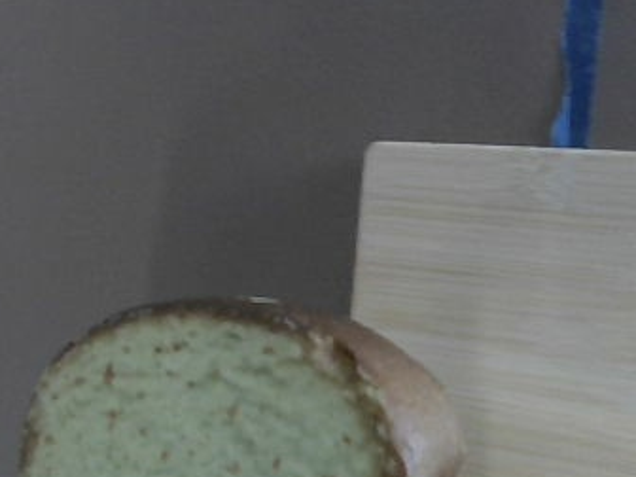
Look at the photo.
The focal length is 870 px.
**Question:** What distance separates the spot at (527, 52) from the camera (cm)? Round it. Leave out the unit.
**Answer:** 26

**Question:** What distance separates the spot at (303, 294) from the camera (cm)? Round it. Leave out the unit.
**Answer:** 28

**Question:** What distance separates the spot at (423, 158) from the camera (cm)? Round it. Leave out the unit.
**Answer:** 25

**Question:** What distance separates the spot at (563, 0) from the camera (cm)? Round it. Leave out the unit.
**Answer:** 25

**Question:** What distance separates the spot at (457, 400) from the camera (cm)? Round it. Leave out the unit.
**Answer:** 24

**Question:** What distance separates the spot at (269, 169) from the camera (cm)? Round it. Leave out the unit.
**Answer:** 29

